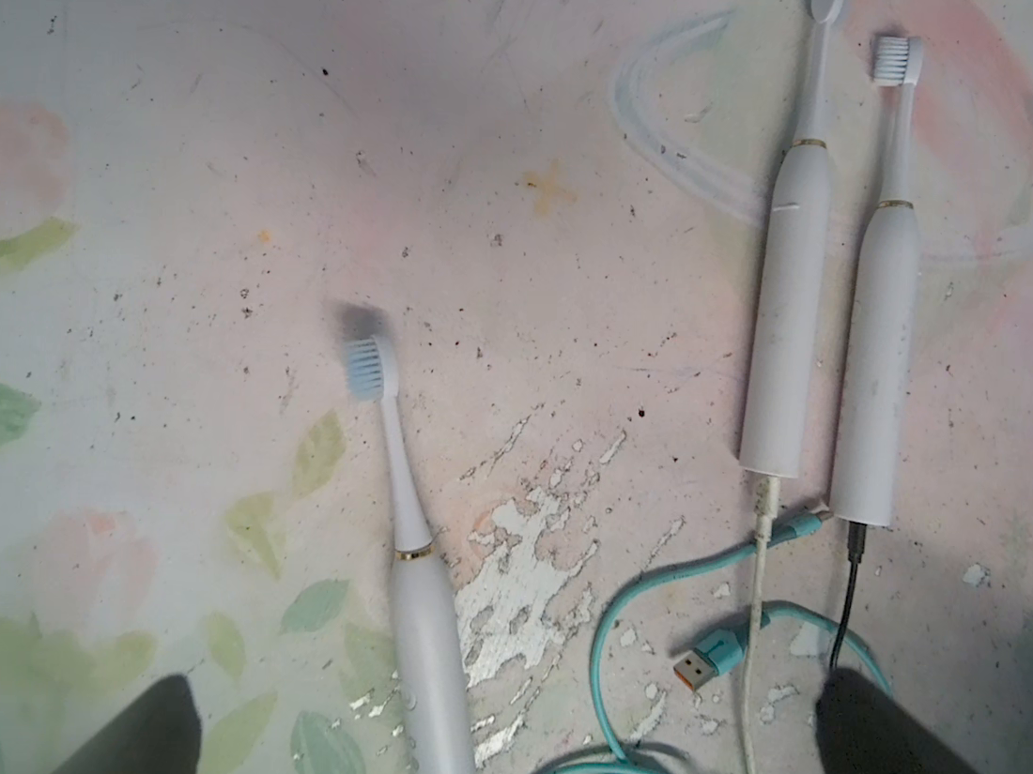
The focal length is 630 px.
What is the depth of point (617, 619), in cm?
26.9
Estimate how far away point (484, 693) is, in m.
0.254
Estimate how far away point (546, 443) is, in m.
0.260
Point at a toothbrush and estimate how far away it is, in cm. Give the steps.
Pixel: (874, 387)
Edges: (859, 526), (910, 37)
Apparent span = √((910 − 859)² + (526 − 37)²) = 492 px
Physical span ≈ 21.3 cm
Depth = focal length × physical span ÷ apparent span = 630 × 21.3 ÷ 492 = 27.3 cm
